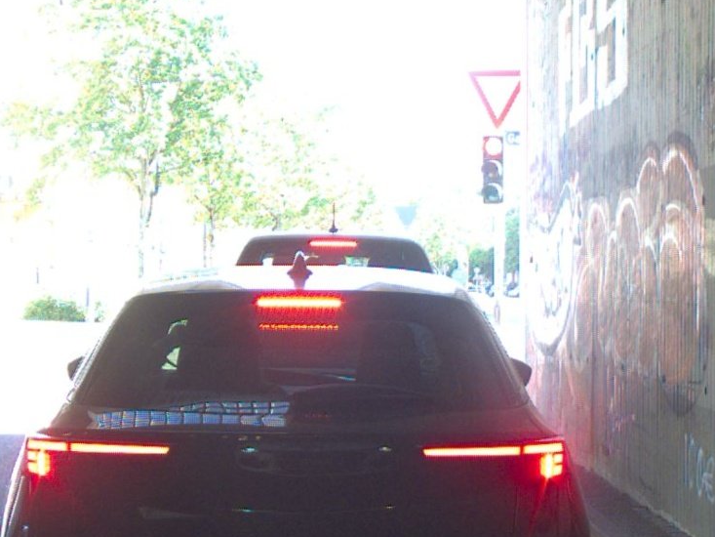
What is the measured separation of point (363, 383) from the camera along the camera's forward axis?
4.43 meters

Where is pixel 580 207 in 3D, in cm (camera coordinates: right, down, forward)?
(181, -47, 1274)

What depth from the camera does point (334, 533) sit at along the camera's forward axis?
13.8ft

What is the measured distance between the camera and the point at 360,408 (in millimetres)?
4480

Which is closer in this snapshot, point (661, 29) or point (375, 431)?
point (375, 431)

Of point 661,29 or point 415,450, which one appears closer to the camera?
point 415,450

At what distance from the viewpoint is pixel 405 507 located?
427cm

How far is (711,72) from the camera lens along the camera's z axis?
8.67m

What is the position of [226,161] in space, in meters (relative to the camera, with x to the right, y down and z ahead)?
(-5.06, -3.94, 61.10)

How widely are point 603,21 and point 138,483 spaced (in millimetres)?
8070

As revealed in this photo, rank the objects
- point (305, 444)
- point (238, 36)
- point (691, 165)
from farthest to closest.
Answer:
1. point (238, 36)
2. point (691, 165)
3. point (305, 444)

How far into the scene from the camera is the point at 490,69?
1972cm

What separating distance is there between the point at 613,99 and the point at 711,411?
3382 millimetres

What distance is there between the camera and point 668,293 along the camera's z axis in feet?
31.9

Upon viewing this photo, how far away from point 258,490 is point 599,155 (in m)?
8.02

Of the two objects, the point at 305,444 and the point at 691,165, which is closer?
the point at 305,444

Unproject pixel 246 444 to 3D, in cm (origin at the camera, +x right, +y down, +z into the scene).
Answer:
(-30, 45, 423)

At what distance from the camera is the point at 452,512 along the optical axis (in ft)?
14.5

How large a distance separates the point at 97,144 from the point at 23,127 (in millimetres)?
11855

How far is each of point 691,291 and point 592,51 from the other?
3.42 metres

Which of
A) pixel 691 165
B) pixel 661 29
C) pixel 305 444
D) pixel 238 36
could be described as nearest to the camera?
pixel 305 444

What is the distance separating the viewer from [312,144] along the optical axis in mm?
76932

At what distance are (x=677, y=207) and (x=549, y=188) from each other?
195 inches
